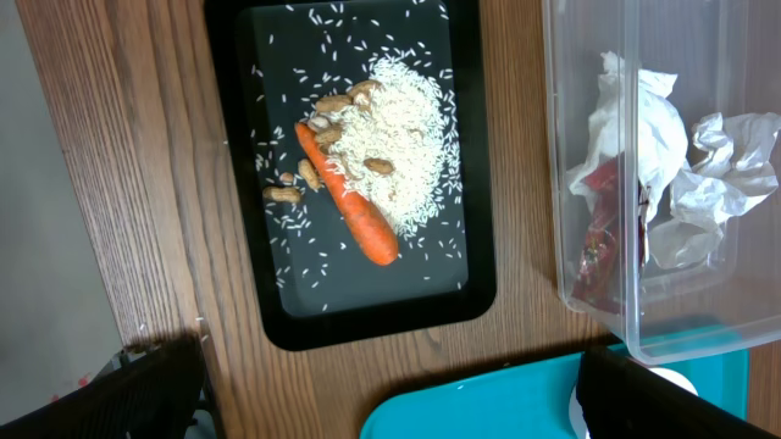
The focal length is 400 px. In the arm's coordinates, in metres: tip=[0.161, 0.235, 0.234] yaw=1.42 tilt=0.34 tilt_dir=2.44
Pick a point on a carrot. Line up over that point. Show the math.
Carrot: pixel (372, 233)
Where the gripper would land: (338, 214)
Offset right in the image: about 0.026 m
Offset up in the image: about -0.012 m
Image right, in the arm's axes = (cos(yaw), sin(yaw)) = (cos(1.42), sin(1.42)) = (0.150, 0.989)
Image up, in the arm's axes = (-sin(yaw), cos(yaw)) = (-0.989, 0.150)
Move = offset right * image right + offset up * image up = 0.026 * (0.150, 0.989) + (-0.012) * (-0.989, 0.150) = (0.016, 0.024) m
Goal = tip + move = (0.161, 0.235) + (0.016, 0.024) = (0.177, 0.259) m
Distance to move = sqrt(0.016^2 + 0.024^2) = 0.029 m
Already lined up (within 0.02 m)? 0.029 >= 0.02, so no
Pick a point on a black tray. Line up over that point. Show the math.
Black tray: pixel (370, 300)
Where the gripper would land: (338, 214)
Offset right in the image: about 0.027 m
Offset up in the image: about -0.077 m
Image right, in the arm's axes = (cos(yaw), sin(yaw)) = (cos(1.42), sin(1.42)) = (0.150, 0.989)
Image up, in the arm's axes = (-sin(yaw), cos(yaw)) = (-0.989, 0.150)
Move = offset right * image right + offset up * image up = 0.027 * (0.150, 0.989) + (-0.077) * (-0.989, 0.150) = (0.080, 0.015) m
Goal = tip + move = (0.161, 0.235) + (0.080, 0.015) = (0.241, 0.250) m
Distance to move = sqrt(0.080^2 + 0.015^2) = 0.081 m
Already lined up (within 0.02 m)? 0.081 >= 0.02, so no
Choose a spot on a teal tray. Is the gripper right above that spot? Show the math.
Teal tray: pixel (508, 403)
Where the gripper would land: (338, 214)
Offset right in the image: about 0.164 m
Offset up in the image: about -0.194 m
Image right, in the arm's axes = (cos(yaw), sin(yaw)) = (cos(1.42), sin(1.42)) = (0.150, 0.989)
Image up, in the arm's axes = (-sin(yaw), cos(yaw)) = (-0.989, 0.150)
Move = offset right * image right + offset up * image up = 0.164 * (0.150, 0.989) + (-0.194) * (-0.989, 0.150) = (0.216, 0.133) m
Goal = tip + move = (0.161, 0.235) + (0.216, 0.133) = (0.377, 0.368) m
Distance to move = sqrt(0.216^2 + 0.133^2) = 0.254 m
Lined up (within 0.02 m)? 0.254 >= 0.02, so no
